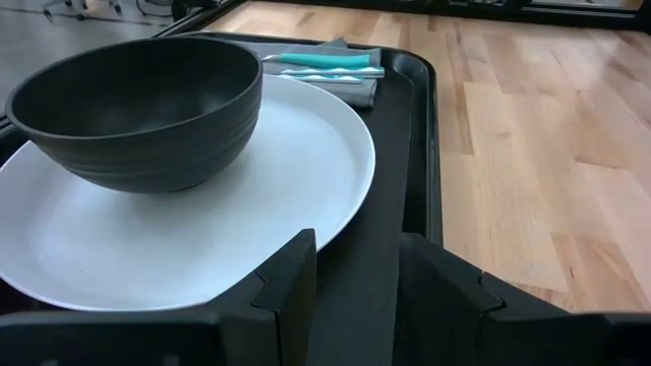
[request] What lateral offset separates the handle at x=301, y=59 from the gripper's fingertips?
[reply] 3.8 cm left to line up with the handle at x=301, y=59.
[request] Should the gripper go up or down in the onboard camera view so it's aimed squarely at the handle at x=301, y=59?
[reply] Move the hand up.
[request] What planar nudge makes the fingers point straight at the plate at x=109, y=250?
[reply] About 13.4 cm left and 4.2 cm down.
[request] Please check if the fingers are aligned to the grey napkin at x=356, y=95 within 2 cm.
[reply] No.
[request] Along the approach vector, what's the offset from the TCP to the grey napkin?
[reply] 19.5 cm in the pointing direction.
